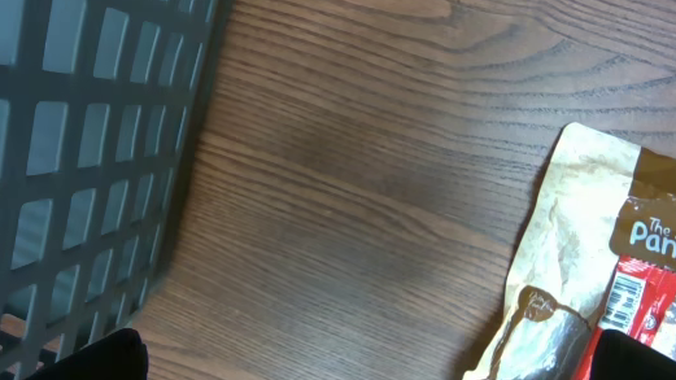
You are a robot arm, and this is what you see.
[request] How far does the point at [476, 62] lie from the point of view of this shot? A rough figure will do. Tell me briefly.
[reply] Depth: 25 cm.
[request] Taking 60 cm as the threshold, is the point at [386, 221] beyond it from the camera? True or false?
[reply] false
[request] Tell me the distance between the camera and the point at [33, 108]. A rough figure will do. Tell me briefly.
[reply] About 14 cm from the camera.
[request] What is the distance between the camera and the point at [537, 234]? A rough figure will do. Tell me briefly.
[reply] Estimated at 24 cm.
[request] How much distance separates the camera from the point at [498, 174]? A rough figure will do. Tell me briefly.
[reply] Estimated at 25 cm.
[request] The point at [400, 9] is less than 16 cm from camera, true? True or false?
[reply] false
